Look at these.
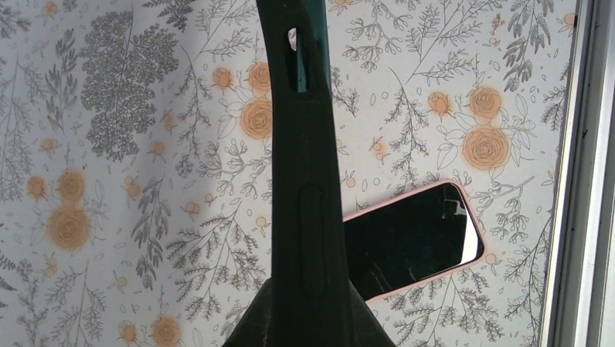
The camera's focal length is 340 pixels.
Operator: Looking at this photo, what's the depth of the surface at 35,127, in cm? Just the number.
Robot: 33.7
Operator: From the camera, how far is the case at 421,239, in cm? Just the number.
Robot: 28.3
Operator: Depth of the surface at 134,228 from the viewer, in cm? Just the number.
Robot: 31.9
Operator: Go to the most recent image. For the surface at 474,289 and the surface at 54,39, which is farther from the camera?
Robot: surface at 54,39
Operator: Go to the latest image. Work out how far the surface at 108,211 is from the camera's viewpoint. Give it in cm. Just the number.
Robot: 32.3
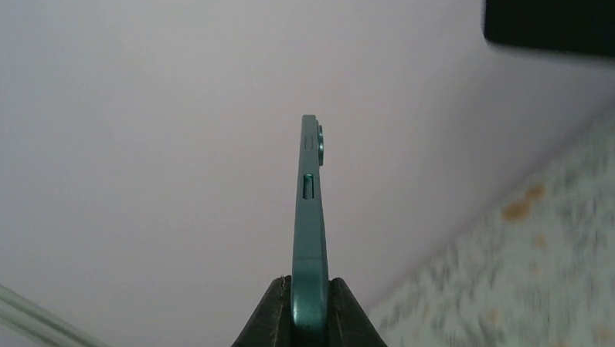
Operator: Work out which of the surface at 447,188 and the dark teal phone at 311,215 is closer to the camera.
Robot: dark teal phone at 311,215
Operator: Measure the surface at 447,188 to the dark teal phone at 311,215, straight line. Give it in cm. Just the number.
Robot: 46.3
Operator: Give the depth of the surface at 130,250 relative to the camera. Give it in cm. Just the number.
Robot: 49.9
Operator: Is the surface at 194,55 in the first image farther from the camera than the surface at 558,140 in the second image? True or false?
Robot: false
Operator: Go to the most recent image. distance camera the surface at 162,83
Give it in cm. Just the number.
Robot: 41.7
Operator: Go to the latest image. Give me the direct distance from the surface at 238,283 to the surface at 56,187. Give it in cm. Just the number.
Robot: 29.8
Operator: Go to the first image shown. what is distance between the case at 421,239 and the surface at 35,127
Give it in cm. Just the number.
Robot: 39.5
